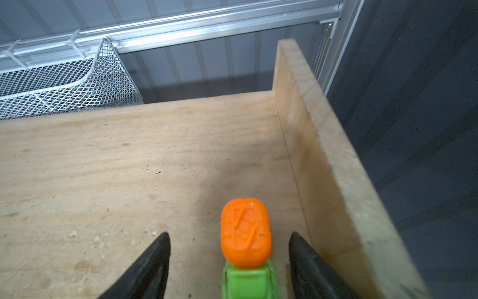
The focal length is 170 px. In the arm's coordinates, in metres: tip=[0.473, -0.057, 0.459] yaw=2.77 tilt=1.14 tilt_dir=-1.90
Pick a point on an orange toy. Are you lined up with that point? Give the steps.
Orange toy: at (246, 237)
Spot straight below the gripper: (228, 241)
Gap right in the image ≈ 0.011 m
Gap up in the image ≈ -0.002 m
Image right, in the arm's axes = (cos(yaw), sin(yaw)) = (cos(2.77), sin(2.77)) = (-0.932, 0.363)
Image up, in the arm's axes = (-sin(yaw), cos(yaw)) = (-0.363, -0.932)
Move = gap right · image right + gap up · image up = 0.011 · (-0.932, 0.363) + (-0.002) · (-0.363, -0.932) = (-0.010, 0.006) m
New position = tip + move = (0.473, -0.057) + (-0.010, 0.006) = (0.463, -0.051) m
Length of the move = √((-0.010)² + 0.006²) = 0.012 m
Lined up (within 0.02 m)? 0.012 < 0.02, so yes
